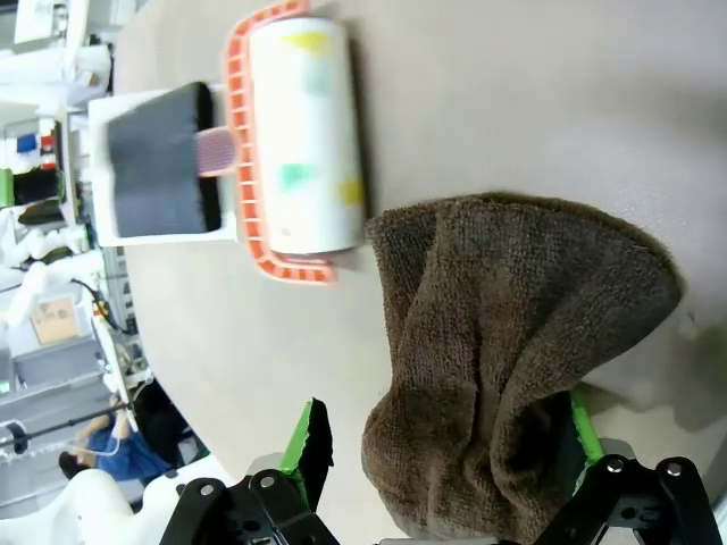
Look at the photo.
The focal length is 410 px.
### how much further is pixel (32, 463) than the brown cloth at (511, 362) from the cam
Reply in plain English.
The extra depth of pixel (32, 463) over the brown cloth at (511, 362) is 266 centimeters.

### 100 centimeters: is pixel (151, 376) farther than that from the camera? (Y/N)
Y

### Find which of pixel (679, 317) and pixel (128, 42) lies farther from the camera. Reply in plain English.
From the camera's viewpoint, the farther of pixel (679, 317) and pixel (128, 42) is pixel (128, 42).

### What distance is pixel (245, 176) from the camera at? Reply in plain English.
In camera coordinates, pixel (245, 176) has a depth of 18 centimeters.

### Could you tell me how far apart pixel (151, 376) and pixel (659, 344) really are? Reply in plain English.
The distance separating pixel (151, 376) and pixel (659, 344) is roughly 231 centimeters.

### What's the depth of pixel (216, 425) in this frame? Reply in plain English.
Pixel (216, 425) lies at roughly 45 centimeters from the camera.

